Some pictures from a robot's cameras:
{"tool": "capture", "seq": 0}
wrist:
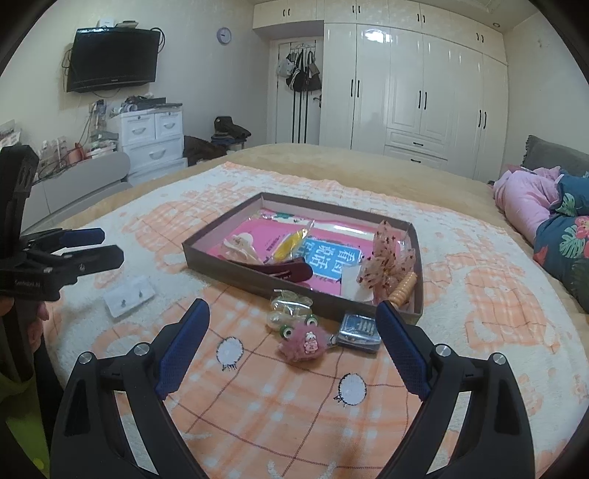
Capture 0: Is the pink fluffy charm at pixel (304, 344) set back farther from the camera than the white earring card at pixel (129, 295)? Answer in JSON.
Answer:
{"answer": false}
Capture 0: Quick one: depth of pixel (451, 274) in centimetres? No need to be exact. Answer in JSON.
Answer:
{"answer_cm": 29}
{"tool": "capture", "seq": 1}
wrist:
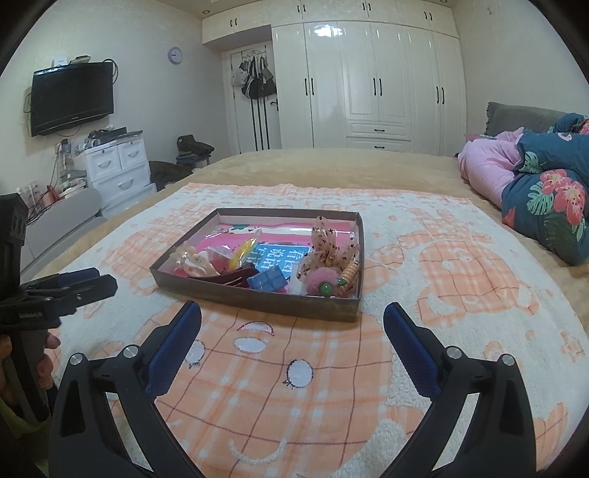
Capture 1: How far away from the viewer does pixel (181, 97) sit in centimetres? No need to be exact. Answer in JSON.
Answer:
{"answer_cm": 202}
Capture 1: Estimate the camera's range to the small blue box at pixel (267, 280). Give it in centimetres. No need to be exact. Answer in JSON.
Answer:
{"answer_cm": 28}
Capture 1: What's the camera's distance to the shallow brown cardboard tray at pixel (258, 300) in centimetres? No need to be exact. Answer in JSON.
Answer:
{"answer_cm": 26}
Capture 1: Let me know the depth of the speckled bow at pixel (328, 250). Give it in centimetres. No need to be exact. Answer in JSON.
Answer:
{"answer_cm": 30}
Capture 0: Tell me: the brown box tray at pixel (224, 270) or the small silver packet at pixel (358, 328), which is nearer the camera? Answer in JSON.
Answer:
{"answer": "small silver packet"}
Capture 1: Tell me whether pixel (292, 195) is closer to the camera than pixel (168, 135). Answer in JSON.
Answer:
{"answer": true}
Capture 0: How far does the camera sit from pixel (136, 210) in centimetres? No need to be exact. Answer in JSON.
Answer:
{"answer_cm": 44}
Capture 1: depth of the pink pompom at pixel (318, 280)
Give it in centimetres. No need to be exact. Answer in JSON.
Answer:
{"answer_cm": 24}
